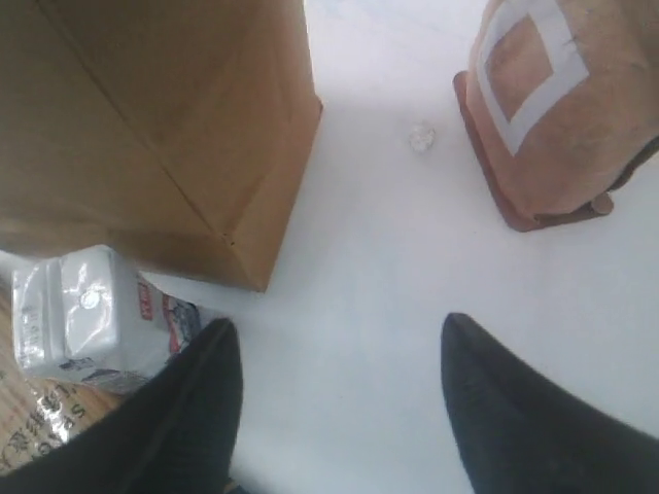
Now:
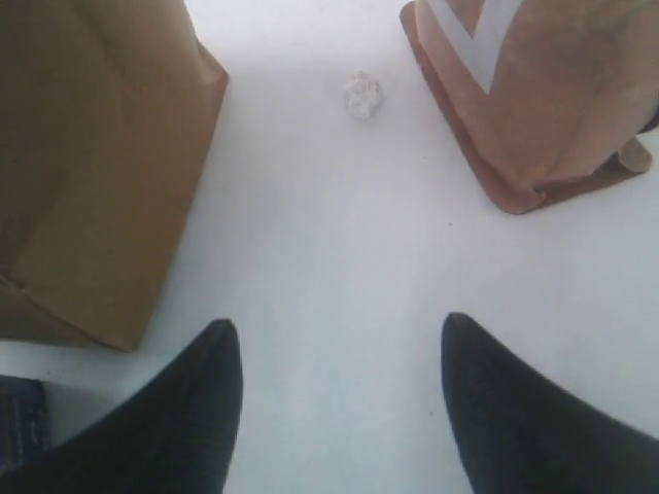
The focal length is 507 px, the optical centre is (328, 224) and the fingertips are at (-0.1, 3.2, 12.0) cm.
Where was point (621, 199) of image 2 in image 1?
[589, 230]
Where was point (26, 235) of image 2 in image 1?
[240, 214]
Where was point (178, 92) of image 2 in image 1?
[303, 124]
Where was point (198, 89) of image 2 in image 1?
[310, 119]
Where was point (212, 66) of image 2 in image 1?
[317, 101]
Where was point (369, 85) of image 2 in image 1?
[428, 131]
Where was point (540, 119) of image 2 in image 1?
[542, 178]
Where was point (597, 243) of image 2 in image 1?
[570, 257]
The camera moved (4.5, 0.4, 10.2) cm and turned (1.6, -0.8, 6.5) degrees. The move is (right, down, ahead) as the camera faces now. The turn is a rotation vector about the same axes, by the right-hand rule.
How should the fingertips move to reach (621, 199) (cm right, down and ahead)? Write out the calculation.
Match in image 1: (589, 230)
Lens distortion: small
With the camera's turn undone = (589, 230) rotated by (-1.6, 0.8, -6.5) degrees = (598, 214)
Shift in x = 598 - 621 = -23 px
Pixels from centre = 598 - 328 = 270 px
Depth = (focal length * move right - pixels from centre * move ahead) / shift = (507 * 4.5 - 270 * 10.2) / (-23) = (2281.5 - 2754) / (-23) = -472.5 / (-23) = 20.5 cm
Right of the camera = (x - centre x) * depth / focal length = (621 - 328) * 20.5 / 507 = 11.8 cm
Down from the camera = (y - centre y) * depth / focal length = (199 - 224) * 20.5 / 507 = -1.0 cm
Offset = (right, down, depth) - fingertips = (11.8, -1.0, 20.5) - (-0.1, 3.2, 12.0) = (11.9, -4.2, 8.5) cm
Is that point where the fingertips would close? no
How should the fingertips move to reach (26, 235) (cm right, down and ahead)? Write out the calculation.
Match in image 1: (240, 214)
Lens distortion: small
With the camera's turn undone = (240, 214) rotated by (-1.6, 0.8, -6.5) degrees = (247, 238)
Shift in x = 247 - 26 = 221 px
Pixels from centre = 247 - 328 = -81 px
Depth = (focal length * move right - pixels from centre * move ahead) / shift = (507 * 4.5 - (-81) * 10.2) / 221 = (2281.5 - (-826.2)) / 221 = 3107.7 / 221 = 14.1 cm
Right of the camera = (x - centre x) * depth / focal length = (26 - 328) * 14.1 / 507 = -8.4 cm
Down from the camera = (y - centre y) * depth / focal length = (235 - 224) * 14.1 / 507 = 0.3 cm
Offset = (right, down, depth) - fingertips = (-8.4, 0.3, 14.1) - (-0.1, 3.2, 12.0) = (-8.3, -2.9, 2.1) cm
Is that point where the fingertips would close? no
